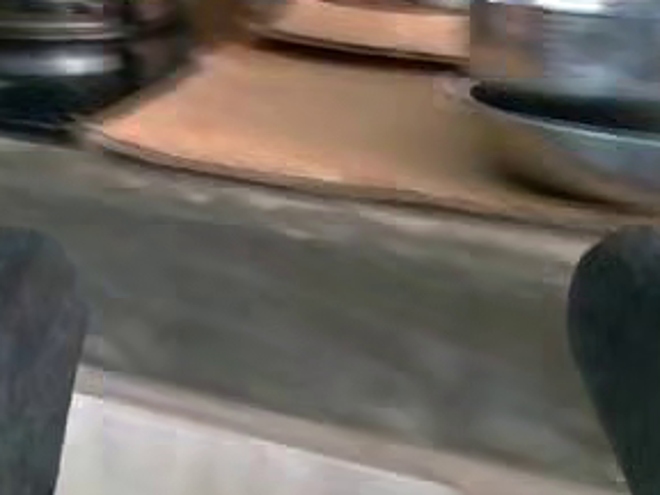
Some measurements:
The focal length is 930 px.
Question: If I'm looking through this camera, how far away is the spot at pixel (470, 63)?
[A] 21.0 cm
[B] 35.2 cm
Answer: [B] 35.2 cm

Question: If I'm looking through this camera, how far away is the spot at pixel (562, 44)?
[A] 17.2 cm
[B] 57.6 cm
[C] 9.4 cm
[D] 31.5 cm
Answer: [D] 31.5 cm

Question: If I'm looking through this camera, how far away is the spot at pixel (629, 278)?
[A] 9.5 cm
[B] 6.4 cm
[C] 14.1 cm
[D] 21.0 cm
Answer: [A] 9.5 cm

